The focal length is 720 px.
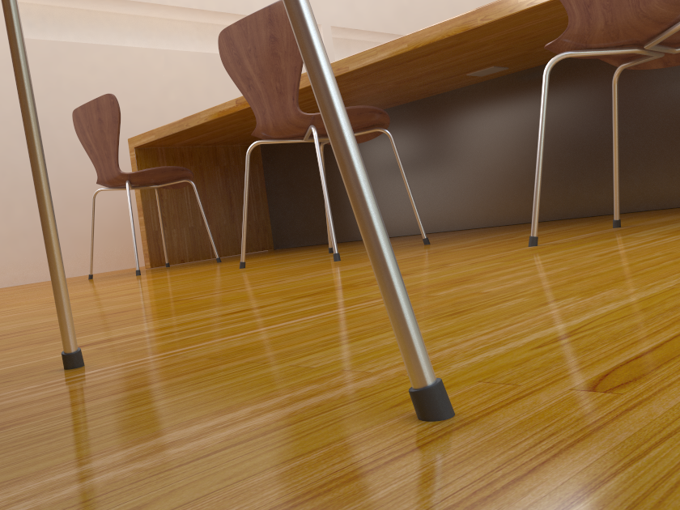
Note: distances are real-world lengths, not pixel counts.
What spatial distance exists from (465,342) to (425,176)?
252 cm

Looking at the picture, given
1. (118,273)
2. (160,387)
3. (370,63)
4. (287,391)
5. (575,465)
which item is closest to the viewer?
(575,465)

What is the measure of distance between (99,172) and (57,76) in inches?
42.3

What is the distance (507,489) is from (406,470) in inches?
1.7

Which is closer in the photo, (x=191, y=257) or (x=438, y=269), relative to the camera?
(x=438, y=269)

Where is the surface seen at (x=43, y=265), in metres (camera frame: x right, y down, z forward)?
(-1.46, 0.05, 3.53)

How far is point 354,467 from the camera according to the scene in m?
0.28

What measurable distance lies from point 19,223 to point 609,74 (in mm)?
2710

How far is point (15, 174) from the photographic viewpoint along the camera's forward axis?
3.46m

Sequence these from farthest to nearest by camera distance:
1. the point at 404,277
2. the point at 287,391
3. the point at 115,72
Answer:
the point at 115,72
the point at 404,277
the point at 287,391

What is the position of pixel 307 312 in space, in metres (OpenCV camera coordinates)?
(-0.04, 0.06, 0.82)

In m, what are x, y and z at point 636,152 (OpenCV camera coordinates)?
(0.97, -0.34, 2.35)

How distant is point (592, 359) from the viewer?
41 cm

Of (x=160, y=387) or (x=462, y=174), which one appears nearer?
(x=160, y=387)

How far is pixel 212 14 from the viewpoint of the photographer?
4362 millimetres

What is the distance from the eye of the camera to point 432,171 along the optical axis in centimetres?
296

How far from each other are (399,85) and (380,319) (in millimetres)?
2019

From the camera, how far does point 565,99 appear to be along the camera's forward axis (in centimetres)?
250

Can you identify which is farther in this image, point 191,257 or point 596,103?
point 191,257

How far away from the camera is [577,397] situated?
1.11ft

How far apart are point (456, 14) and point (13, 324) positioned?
548 centimetres

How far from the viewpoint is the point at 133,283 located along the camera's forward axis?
205 cm

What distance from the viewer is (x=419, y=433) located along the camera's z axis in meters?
0.32
